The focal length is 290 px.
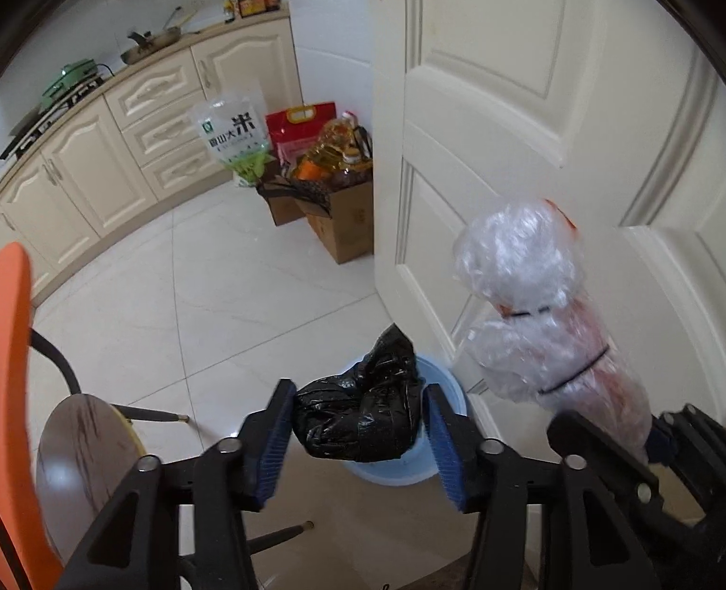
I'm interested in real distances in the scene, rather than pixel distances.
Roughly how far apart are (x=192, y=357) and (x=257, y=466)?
3.423 feet

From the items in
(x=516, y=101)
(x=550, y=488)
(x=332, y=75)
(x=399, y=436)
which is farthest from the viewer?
(x=332, y=75)

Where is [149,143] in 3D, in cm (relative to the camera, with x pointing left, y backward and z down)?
(95.0, -96.8, -70.1)

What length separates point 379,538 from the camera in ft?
2.057

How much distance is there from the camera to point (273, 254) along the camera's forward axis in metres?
1.134

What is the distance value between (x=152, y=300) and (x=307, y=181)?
0.835 m

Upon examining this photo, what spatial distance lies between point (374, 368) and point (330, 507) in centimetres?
79.4

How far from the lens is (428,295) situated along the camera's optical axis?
584 millimetres

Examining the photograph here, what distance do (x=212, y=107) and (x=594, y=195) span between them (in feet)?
4.344

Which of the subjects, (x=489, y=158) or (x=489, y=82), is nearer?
(x=489, y=82)

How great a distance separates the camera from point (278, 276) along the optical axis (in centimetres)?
108.1

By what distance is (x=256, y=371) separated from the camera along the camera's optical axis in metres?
0.901

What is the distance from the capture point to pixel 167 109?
35.33 inches

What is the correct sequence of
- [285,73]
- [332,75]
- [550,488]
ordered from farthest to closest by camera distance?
[285,73]
[332,75]
[550,488]

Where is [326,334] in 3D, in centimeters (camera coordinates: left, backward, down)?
(11.6, -96.0, 12.8)

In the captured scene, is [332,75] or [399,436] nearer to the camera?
[399,436]

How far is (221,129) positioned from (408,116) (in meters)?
1.052

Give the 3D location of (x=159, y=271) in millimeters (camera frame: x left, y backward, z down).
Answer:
(915, -1130, -119)

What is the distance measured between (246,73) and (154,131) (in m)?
0.472

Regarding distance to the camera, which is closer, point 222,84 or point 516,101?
point 516,101

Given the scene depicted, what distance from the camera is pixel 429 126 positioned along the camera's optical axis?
0.329m

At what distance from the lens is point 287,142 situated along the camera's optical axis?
3.057 feet

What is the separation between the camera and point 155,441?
2.508 ft
